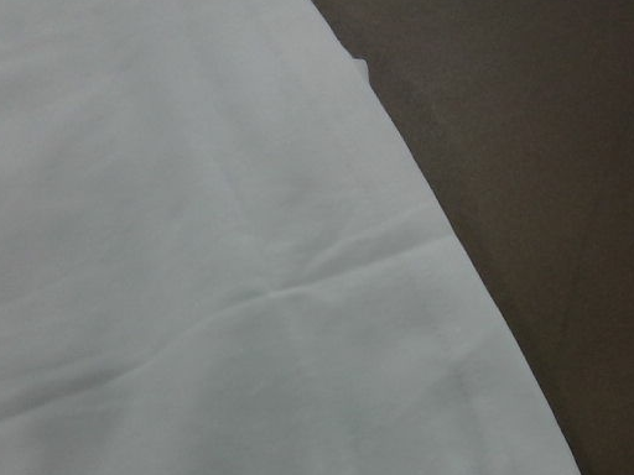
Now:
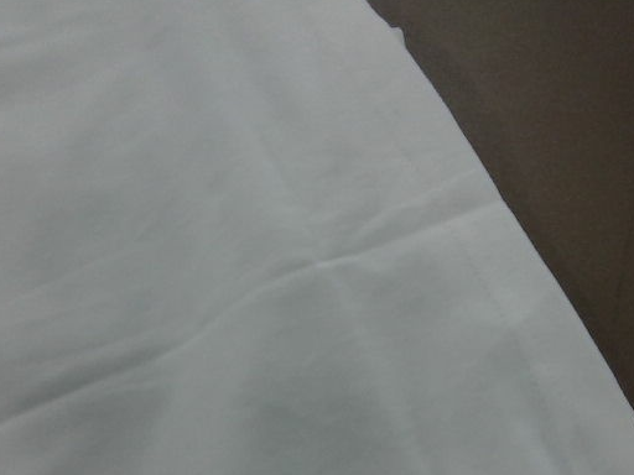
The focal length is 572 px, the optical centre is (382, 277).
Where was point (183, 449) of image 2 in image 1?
[131, 473]
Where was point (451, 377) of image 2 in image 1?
[393, 409]
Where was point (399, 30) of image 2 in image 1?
[362, 61]
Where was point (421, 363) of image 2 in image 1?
[365, 394]
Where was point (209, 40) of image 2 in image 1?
[179, 65]
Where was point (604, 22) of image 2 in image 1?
[565, 58]
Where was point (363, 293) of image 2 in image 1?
[313, 323]
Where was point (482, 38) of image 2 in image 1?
[445, 71]
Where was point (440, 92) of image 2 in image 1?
[401, 123]
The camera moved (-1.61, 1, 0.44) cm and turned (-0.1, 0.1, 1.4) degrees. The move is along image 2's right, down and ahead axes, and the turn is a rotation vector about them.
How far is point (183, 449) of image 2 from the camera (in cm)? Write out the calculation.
In image 1: (131, 473)
Lens distortion: small
With the camera's turn undone = (131, 473) rotated by (0.1, -0.1, -1.4) degrees = (135, 478)
Parallax in x = 135 − 183 = -48 px
Pixels from centre = 135 − 382 = -247 px
Depth = (focal length × move right − pixels from centre × move ahead) / parallax = (572 × (-1.61) − (-247) × 0.44) / (-48) = (-920.92 − (-108.68)) / (-48) = -812.24 / (-48) = 16.9 cm
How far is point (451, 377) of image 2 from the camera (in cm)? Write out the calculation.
In image 1: (393, 409)
Lens distortion: small
With the camera's turn undone = (393, 409) rotated by (0.1, -0.1, -1.4) degrees = (395, 408)
Parallax in x = 395 − 451 = -56 px
Pixels from centre = 395 − 382 = 13 px
Depth = (focal length × move right − pixels from centre × move ahead) / parallax = (572 × (-1.61) − 13 × 0.44) / (-56) = (-920.92 − 5.72) / (-56) = -926.64 / (-56) = 16.5 cm
